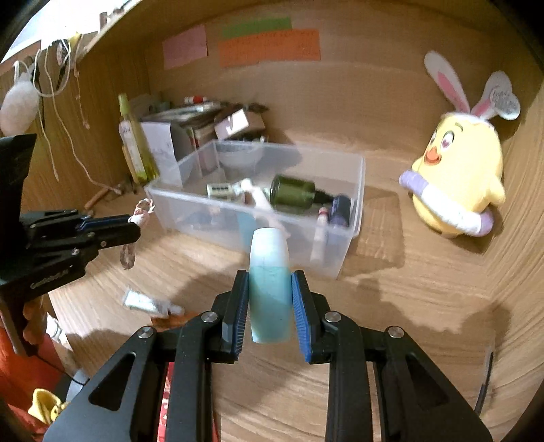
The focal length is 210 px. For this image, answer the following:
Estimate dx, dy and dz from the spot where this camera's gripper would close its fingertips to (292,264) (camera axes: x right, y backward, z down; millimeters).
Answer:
(26, -95, 6)

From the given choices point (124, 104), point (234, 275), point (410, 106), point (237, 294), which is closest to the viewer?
point (237, 294)

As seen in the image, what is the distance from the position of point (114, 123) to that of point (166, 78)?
17.9 cm

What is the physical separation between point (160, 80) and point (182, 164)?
35.4 cm

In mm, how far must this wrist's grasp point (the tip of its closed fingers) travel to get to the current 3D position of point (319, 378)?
100

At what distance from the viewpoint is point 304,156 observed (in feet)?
0.971

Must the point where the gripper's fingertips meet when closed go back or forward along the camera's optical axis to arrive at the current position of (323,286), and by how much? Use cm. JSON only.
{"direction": "forward", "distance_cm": 7.6}

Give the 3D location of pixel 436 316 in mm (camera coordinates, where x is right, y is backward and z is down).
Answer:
(179, -152, 96)

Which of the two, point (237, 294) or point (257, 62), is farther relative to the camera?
point (257, 62)

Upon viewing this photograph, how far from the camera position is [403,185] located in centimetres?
25.9

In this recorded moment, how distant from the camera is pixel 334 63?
26.2cm

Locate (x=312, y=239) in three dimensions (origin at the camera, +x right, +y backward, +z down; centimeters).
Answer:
(3.9, -18.2, 1.3)

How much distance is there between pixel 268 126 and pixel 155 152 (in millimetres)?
240

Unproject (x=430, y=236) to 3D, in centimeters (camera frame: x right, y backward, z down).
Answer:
(23.4, -23.4, 1.6)

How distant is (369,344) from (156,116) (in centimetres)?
49.3

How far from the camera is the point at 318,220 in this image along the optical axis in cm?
26.0

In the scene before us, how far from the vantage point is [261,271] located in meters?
0.114

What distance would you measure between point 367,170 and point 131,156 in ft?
1.592

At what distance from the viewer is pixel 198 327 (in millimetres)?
68

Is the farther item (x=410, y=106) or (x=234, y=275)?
(x=410, y=106)

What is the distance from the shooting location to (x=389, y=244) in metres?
0.236

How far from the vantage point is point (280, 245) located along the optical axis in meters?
0.128

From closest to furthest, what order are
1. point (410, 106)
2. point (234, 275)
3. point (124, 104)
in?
point (234, 275) < point (410, 106) < point (124, 104)

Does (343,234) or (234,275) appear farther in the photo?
(234,275)

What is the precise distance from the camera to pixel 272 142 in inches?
16.47

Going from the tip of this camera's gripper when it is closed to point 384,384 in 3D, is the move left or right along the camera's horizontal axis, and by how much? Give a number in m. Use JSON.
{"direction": "right", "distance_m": 0.037}

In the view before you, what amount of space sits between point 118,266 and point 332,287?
0.938ft
